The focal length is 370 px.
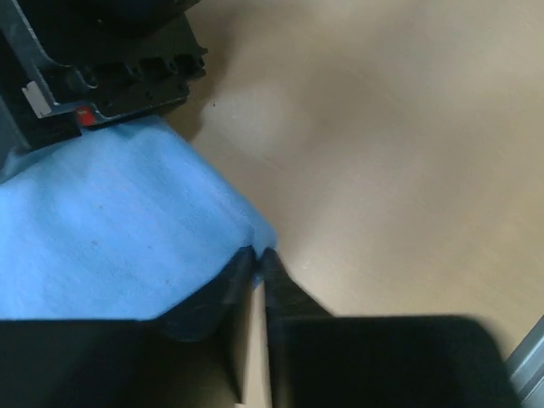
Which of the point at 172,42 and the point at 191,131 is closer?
the point at 172,42

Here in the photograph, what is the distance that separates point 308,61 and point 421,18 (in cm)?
6.4

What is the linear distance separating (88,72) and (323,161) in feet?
0.407

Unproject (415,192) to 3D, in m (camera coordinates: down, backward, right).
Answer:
(-0.006, -0.206, 0.081)

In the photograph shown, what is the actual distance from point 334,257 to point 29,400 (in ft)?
0.597

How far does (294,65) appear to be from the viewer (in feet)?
0.635

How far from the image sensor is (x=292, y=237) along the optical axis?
0.205m

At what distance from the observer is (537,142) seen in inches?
8.10

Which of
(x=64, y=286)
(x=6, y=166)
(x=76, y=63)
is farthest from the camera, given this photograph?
(x=64, y=286)

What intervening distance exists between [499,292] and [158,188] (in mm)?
205

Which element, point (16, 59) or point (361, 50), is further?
point (361, 50)

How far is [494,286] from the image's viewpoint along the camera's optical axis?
21.5 centimetres

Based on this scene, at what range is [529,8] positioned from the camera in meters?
0.196

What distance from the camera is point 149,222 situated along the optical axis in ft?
0.575

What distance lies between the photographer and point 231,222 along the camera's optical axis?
0.183 metres

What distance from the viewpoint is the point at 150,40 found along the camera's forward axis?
0.138 metres

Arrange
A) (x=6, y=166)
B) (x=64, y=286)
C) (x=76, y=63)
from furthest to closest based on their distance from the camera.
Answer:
(x=64, y=286), (x=6, y=166), (x=76, y=63)

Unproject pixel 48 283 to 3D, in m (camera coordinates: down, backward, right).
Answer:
(0.039, -0.177, -0.110)

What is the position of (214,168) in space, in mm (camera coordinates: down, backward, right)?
(-19, -198, -31)

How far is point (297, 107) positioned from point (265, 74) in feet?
0.080

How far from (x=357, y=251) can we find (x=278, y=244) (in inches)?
1.78

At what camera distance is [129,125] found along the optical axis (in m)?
0.169
